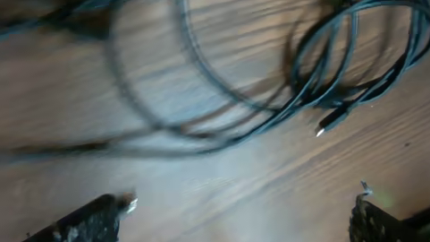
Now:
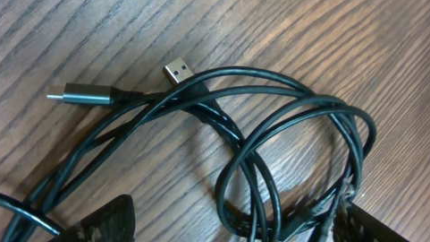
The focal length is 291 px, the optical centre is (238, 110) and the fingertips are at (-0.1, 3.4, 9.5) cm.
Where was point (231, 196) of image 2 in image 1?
[307, 52]
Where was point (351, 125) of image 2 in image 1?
[423, 27]
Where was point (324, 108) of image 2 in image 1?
[416, 3]
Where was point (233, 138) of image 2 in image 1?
out of view
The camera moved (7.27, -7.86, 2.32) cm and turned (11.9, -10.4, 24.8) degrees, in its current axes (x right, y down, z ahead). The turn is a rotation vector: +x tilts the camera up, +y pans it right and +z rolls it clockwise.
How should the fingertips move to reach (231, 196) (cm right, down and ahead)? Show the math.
In image 1: (307, 52)
Lens distortion: small
Without the rotation = (307, 52) rotated by (-11.9, 10.4, -24.8) degrees = (342, 75)
Shift in y = 75 − 196 = -121 px
Pixels from centre = 75 − 110 = -35 px
Depth = (focal length × move down − pixels from centre × move ahead) / shift = (291 × (-7.86) − (-35) × 2.32) / (-121) = (-2287.26 − (-81.2)) / (-121) = -2206.06 / (-121) = 18.2 cm
Right of the camera = (x − centre x) × depth / focal length = (231 − 238) × 18.2 / 291 = -0.4 cm
Down from the camera = (y − centre y) × depth / focal length = (196 − 110) × 18.2 / 291 = 5.4 cm
Offset = (right, down, depth) − fingertips = (-0.4, 5.4, 18.2) − (-0.1, 3.4, 9.5) = (-0.3, 2.0, 8.7) cm
If I closed now, would that point be between the fingertips? no
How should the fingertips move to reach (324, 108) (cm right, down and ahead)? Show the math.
In image 1: (416, 3)
Lens distortion: small
Without the rotation = (416, 3) rotated by (-11.9, 10.4, -24.8) degrees = (423, -19)
Shift in y = -19 − 108 = -127 px
Pixels from centre = -19 − 110 = -129 px
Depth = (focal length × move down − pixels from centre × move ahead) / shift = (291 × (-7.86) − (-129) × 2.32) / (-127) = (-2287.26 − (-299.28)) / (-127) = -1987.98 / (-127) = 15.7 cm
Right of the camera = (x − centre x) × depth / focal length = (324 − 238) × 15.7 / 291 = 4.6 cm
Down from the camera = (y − centre y) × depth / focal length = (108 − 110) × 15.7 / 291 = -0.1 cm
Offset = (right, down, depth) − fingertips = (4.6, -0.1, 15.7) − (-0.1, 3.4, 9.5) = (4.7, -3.5, 6.2) cm
If I closed now, would that point be between the fingertips? no
